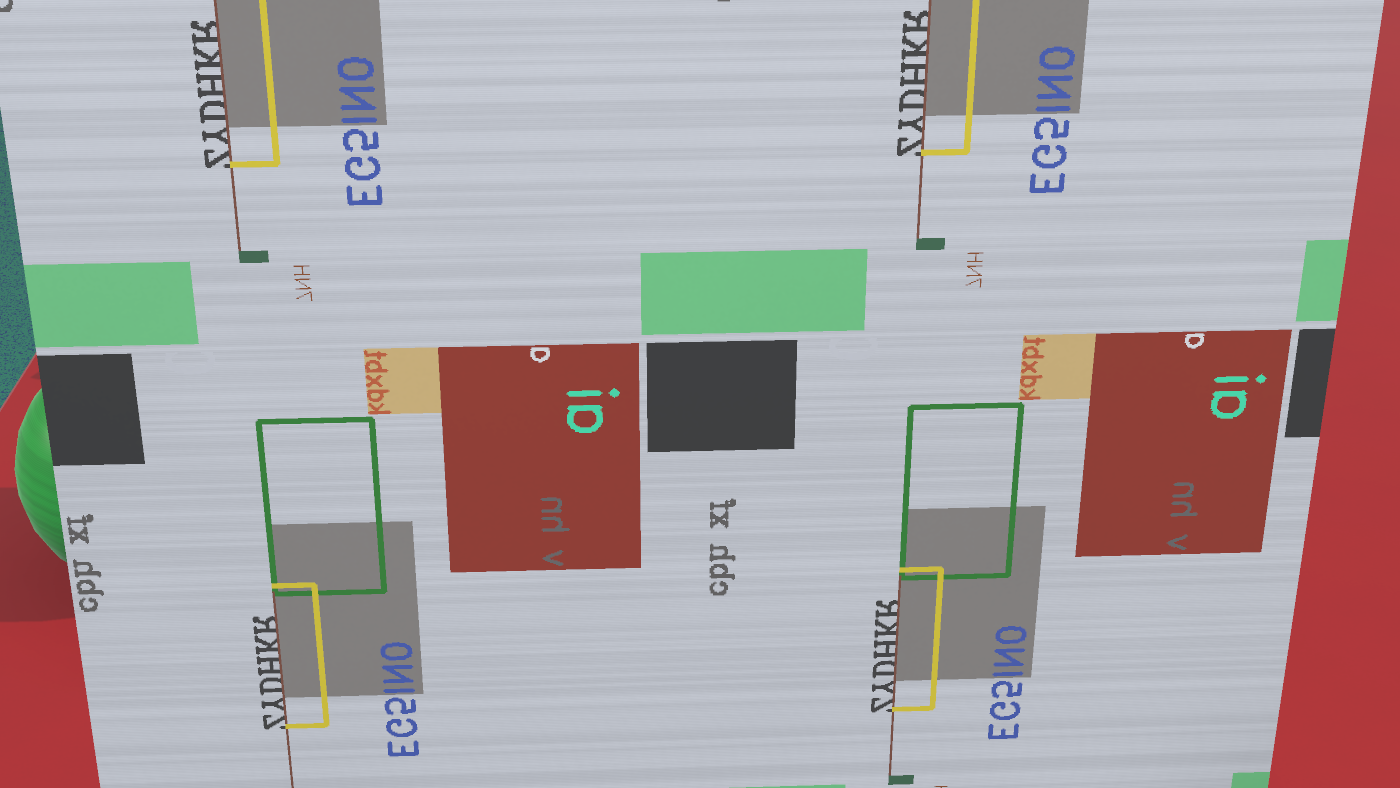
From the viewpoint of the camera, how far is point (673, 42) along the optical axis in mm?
348

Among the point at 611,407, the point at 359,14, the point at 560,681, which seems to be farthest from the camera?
the point at 560,681

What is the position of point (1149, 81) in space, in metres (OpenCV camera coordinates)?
(0.066, -0.046, 0.354)

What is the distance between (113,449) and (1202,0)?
0.179 meters

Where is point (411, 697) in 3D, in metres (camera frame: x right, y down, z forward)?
(-0.048, 0.051, 0.401)

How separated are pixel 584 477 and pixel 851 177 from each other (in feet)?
0.215

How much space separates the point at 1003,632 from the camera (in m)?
0.401

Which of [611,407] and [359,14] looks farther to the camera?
[611,407]

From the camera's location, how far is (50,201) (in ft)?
1.163

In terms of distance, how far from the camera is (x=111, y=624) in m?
0.391

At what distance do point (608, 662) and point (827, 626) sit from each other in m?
0.037

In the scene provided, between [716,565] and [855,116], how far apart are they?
0.265ft

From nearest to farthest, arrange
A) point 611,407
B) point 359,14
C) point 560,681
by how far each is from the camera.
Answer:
point 359,14, point 611,407, point 560,681

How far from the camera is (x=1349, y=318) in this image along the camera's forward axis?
80.3 centimetres

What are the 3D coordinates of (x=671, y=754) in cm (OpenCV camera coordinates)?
(-0.5, 6.1, 40.9)

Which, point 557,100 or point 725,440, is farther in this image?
point 725,440

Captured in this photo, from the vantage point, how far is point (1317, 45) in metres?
0.353

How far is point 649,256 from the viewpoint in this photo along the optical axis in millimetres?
364

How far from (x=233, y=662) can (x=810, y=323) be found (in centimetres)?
11.2

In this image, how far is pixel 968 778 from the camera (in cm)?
41.5

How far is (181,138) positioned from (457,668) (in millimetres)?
102

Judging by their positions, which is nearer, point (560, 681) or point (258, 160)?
point (258, 160)

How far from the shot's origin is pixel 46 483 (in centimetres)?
62.5
